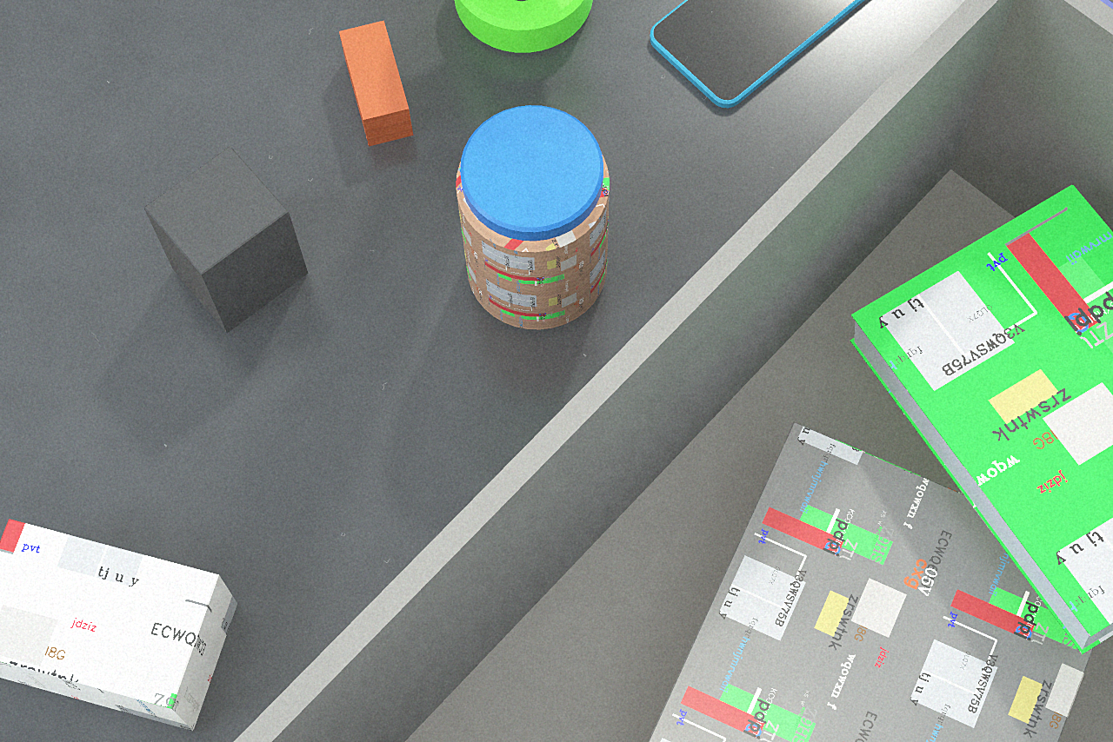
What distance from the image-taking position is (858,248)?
1131mm

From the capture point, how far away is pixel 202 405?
1.141 m

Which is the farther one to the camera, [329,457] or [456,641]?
[329,457]

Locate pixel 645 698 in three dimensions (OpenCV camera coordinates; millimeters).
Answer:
(50, 186, 1067)

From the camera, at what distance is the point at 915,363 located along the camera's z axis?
1.034m

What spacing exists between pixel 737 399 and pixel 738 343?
93mm

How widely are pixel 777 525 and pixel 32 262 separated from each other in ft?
1.621

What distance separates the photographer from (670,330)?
0.916 meters

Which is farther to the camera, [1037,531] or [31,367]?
[31,367]

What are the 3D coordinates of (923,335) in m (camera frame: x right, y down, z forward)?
(0.203, -0.019, 1.040)

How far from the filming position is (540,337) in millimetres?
1155

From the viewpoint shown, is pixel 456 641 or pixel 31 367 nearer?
pixel 456 641

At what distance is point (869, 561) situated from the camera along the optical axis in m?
1.039

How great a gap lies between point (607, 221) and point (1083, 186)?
0.914 ft

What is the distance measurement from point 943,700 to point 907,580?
0.068 metres

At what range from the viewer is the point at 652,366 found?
930 mm

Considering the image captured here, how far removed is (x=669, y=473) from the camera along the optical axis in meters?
1.118

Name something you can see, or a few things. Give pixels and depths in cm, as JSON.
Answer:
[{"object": "box", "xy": [109, 624], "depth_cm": 102.7}]
